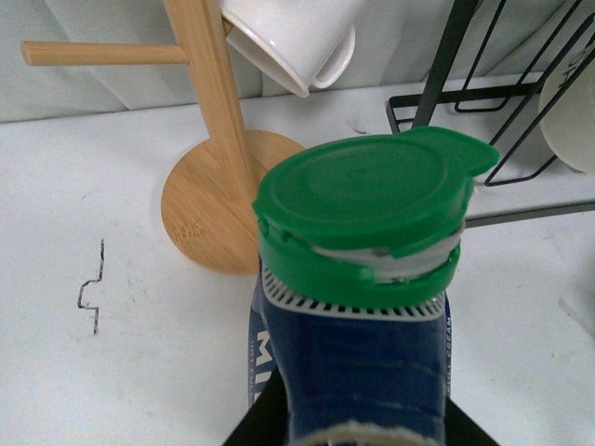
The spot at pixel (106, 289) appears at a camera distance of 10.4 in.
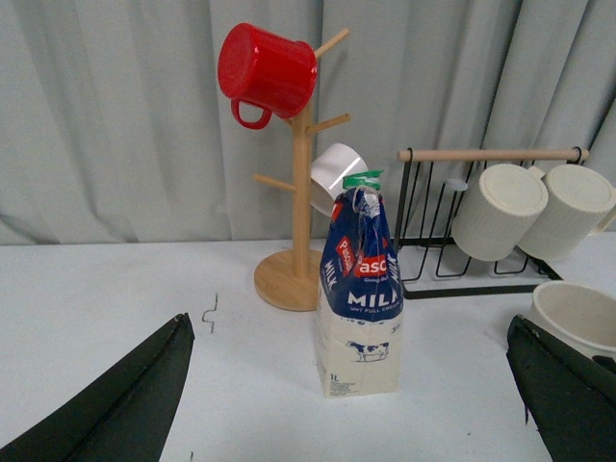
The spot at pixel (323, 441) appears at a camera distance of 13.1 in.
